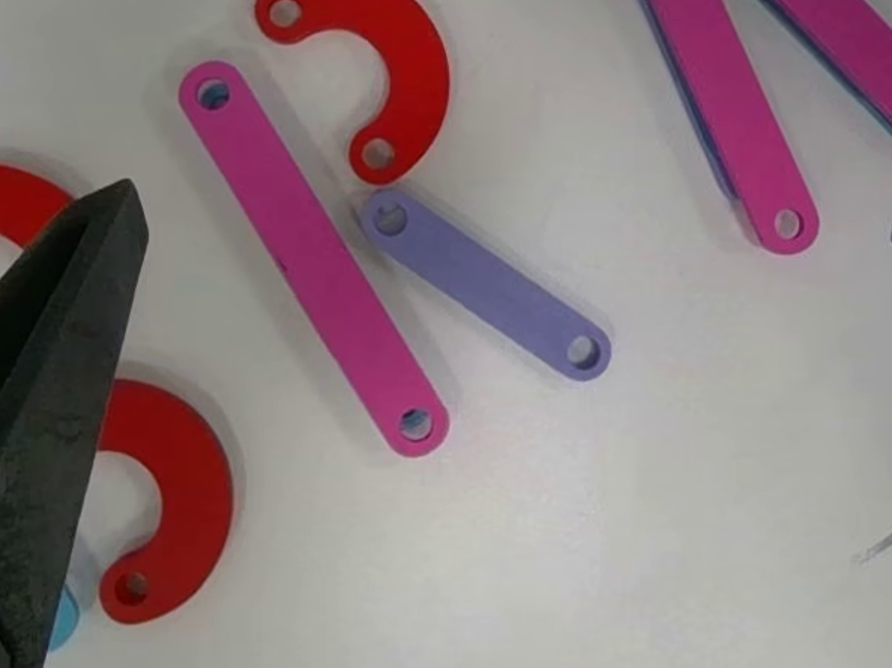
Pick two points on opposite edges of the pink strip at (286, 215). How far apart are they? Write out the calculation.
True size ≈ 13.1 cm
Opposite edges: (196, 67), (430, 450)
Apparent size = √((430 − 196)² + (450 − 67)²) = 449 px
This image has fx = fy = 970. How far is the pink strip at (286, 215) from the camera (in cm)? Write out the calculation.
Distance = focal length × true size / apparent size = 970 × 13.1 / 449 = 28.3 cm
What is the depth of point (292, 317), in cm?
29.2
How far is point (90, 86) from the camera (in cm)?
28.7
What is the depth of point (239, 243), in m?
0.290
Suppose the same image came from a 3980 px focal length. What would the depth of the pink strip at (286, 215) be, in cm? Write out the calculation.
Distance = focal length × true size / apparent size = 3980 × 13.1 / 449 = 116.1 cm
